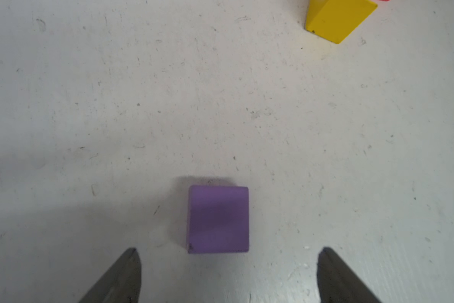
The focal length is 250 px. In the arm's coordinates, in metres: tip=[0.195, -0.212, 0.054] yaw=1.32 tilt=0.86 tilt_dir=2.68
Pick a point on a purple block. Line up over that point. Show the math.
Purple block: pixel (217, 204)
Going straight down, the gripper lands at: (209, 255)
Offset right in the image ≈ 0.004 m
Offset up in the image ≈ 0.022 m
Image right, in the arm's axes = (cos(yaw), sin(yaw)) = (cos(1.32), sin(1.32)) = (0.248, 0.969)
Image up, in the arm's axes = (-sin(yaw), cos(yaw)) = (-0.969, 0.248)
Move = offset right × image right + offset up × image up = 0.004 × (0.248, 0.969) + 0.022 × (-0.969, 0.248) = (-0.020, 0.009) m
Target = tip + move = (0.195, -0.212) + (-0.020, 0.009) = (0.175, -0.203) m
Length of the move = √((-0.020)² + 0.009²) = 0.022 m
Lined up before moving (within 0.02 m)? 0.022 ≥ 0.02, so no
